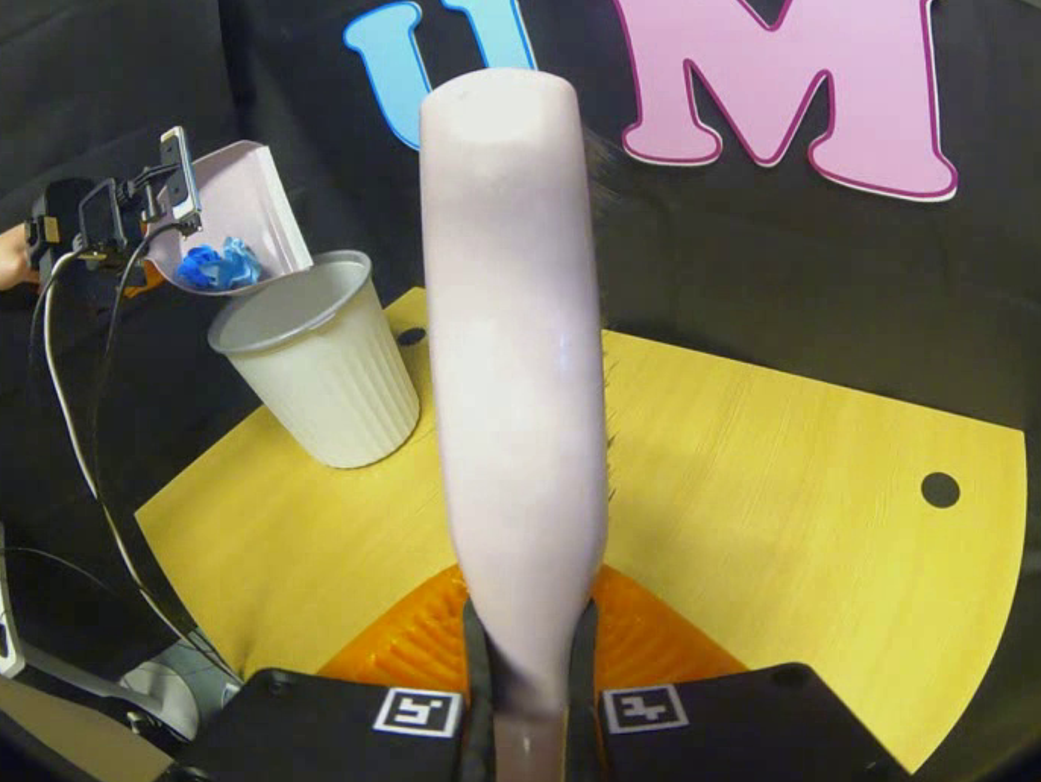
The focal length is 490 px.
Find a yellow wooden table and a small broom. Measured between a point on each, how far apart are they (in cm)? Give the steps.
Yellow wooden table: at (785, 559), depth ≈ 35.3 cm
Small broom: at (512, 377), depth ≈ 9.6 cm
Offset across the image ≈ 31.4 cm
Depth offset = 35.3 - 9.6 = 25.7 cm
Distance = √(offset across the image² + depth offset²) = √(31.4² + 25.7²) = 40.6 cm
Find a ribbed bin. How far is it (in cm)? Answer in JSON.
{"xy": [322, 362], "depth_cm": 46.2}
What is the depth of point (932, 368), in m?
0.404
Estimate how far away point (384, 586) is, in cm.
41.3
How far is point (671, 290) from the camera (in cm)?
59.5
